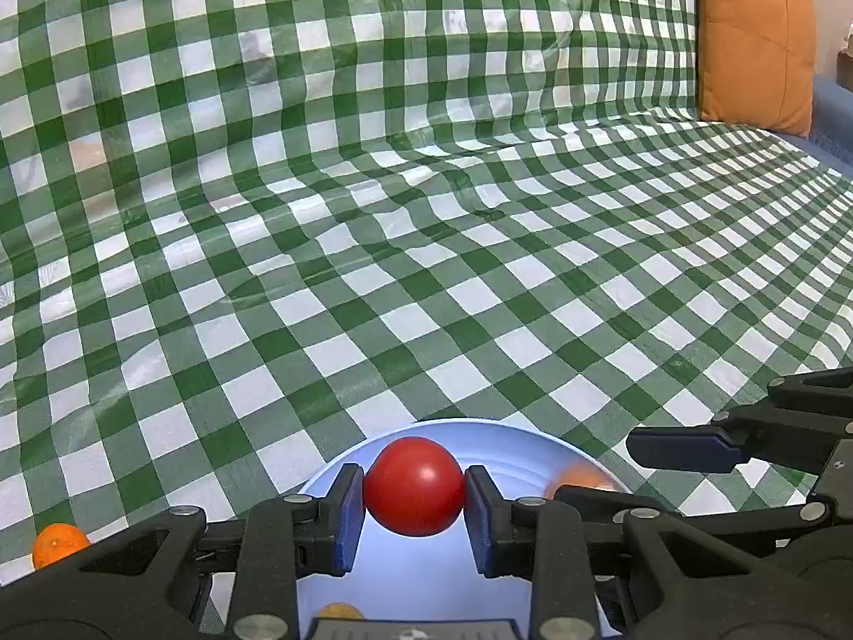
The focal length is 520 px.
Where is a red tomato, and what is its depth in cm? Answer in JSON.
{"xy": [413, 489], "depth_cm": 13.8}
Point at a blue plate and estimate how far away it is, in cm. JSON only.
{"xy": [402, 577], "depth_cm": 24.0}
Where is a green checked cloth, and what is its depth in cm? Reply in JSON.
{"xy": [238, 182], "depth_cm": 48.9}
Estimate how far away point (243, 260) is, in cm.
40.9
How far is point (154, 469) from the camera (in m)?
0.28
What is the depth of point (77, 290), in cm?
37.1
